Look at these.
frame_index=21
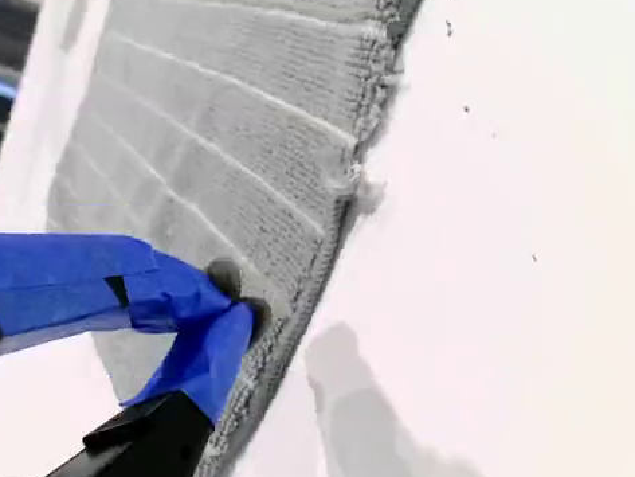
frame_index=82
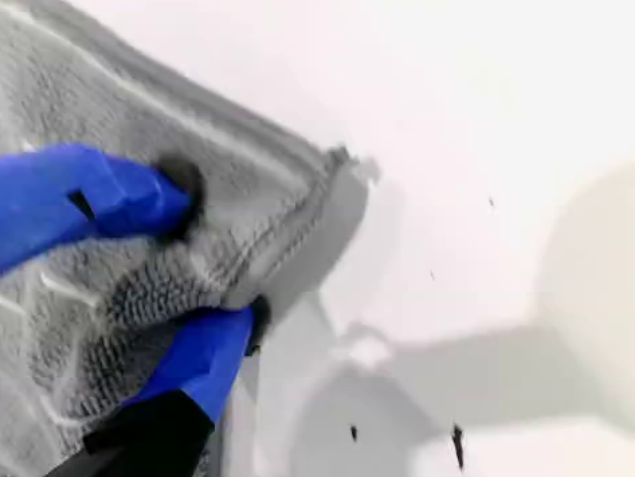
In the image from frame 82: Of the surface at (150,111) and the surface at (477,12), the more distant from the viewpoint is the surface at (150,111).
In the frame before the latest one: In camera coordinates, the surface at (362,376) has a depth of 137 millimetres.
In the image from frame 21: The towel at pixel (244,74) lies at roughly 205 millimetres from the camera.
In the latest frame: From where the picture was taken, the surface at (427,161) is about 106 millimetres away.
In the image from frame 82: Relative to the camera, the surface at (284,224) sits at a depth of 108 millimetres.
